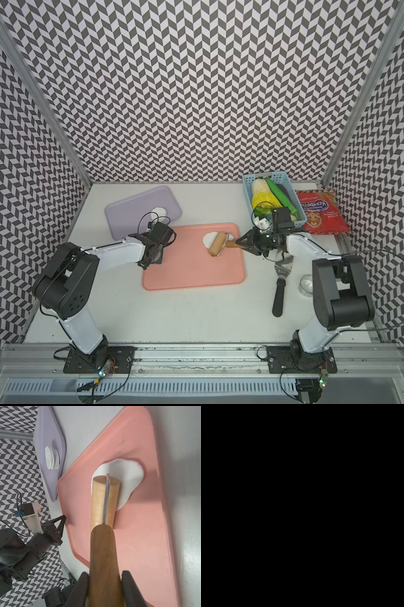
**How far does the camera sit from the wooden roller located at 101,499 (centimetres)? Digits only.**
16.0

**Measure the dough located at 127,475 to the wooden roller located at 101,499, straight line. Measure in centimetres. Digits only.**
5.0

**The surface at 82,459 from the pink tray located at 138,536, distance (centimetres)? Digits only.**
19.3

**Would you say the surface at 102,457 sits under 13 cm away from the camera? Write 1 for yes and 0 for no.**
0

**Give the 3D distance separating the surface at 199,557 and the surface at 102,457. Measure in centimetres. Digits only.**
19.2

